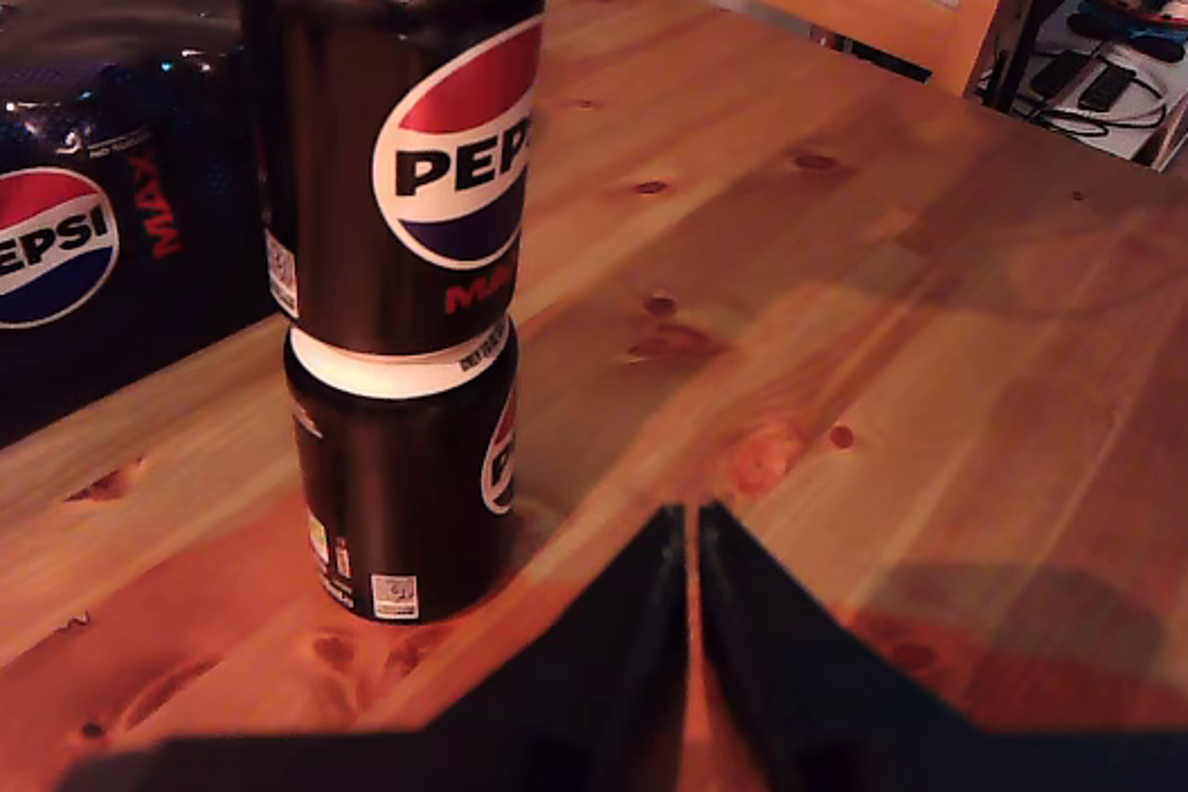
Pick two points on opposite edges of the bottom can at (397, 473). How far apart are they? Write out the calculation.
Actual size ~ 5.9 cm
Opposite edges: (305, 478), (512, 467)
Size in pixels = sqrt((512 - 305)**2 + (478 - 467)**2) = 207 px
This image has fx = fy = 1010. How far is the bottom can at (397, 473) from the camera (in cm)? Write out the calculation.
Depth = focal length * actual size / size in pixels = 1010 * 5.9 / 207 = 28.8 cm
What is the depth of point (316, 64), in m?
0.209
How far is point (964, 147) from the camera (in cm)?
64.2
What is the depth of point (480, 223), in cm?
24.3
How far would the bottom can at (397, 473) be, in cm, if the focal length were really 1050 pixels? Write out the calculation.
Depth = focal length * actual size / size in pixels = 1050 * 5.9 / 207 = 29.9 cm
